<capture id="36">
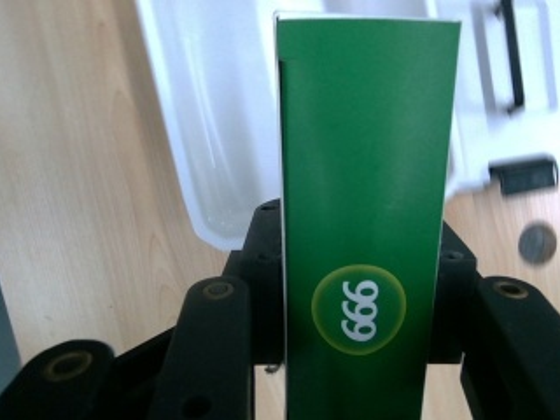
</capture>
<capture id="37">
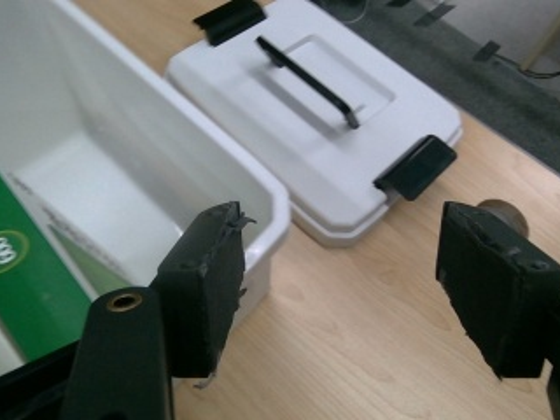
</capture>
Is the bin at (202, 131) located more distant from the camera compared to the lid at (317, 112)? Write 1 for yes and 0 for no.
0

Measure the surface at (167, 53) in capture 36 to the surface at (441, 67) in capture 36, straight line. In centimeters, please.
32.4 cm

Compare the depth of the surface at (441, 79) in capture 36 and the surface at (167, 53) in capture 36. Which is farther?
the surface at (167, 53) in capture 36

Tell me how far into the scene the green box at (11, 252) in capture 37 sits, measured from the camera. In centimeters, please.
14.2 cm

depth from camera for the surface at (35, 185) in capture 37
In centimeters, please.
31.9 cm

